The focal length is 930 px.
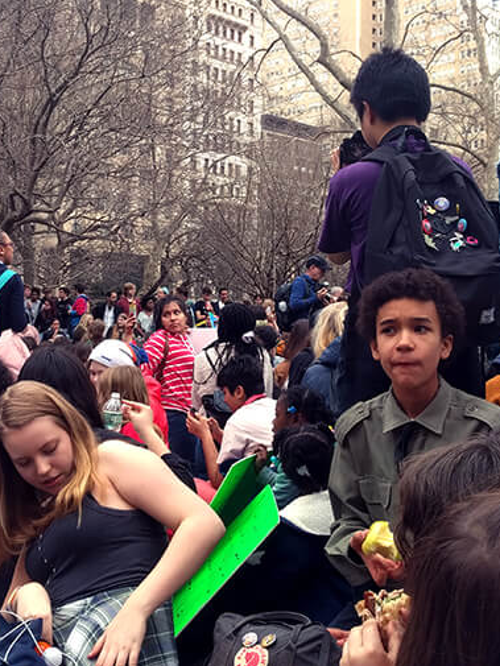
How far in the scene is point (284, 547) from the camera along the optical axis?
3.46 m

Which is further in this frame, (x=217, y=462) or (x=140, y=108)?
(x=140, y=108)

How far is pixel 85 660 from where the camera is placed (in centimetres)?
269

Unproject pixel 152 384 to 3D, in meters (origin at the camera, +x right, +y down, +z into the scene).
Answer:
(-0.74, 0.38, 7.08)

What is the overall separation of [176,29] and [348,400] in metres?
14.8

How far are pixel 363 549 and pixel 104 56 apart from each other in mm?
14087

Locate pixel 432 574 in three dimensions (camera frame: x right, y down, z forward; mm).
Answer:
(268, 354, 1421)

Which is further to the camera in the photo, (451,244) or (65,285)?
(65,285)

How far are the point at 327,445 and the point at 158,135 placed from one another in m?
14.5

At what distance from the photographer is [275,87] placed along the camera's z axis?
28.0 metres

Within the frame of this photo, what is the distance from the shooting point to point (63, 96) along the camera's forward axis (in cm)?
1602

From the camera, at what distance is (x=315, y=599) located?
3512 millimetres

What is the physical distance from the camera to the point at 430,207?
3.49m

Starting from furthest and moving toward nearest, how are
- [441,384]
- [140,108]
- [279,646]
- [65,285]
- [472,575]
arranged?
[65,285], [140,108], [441,384], [279,646], [472,575]

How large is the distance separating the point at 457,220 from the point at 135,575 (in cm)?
174

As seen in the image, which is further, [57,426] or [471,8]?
[471,8]

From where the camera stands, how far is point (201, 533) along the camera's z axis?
2918 millimetres

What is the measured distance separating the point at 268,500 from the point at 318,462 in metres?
0.73

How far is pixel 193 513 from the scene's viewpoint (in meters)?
2.97

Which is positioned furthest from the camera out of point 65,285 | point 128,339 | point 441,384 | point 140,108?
point 65,285

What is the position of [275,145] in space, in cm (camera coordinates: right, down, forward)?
(96, -716, 3524)

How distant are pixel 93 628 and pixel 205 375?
494 cm

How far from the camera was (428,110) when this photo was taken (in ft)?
12.2
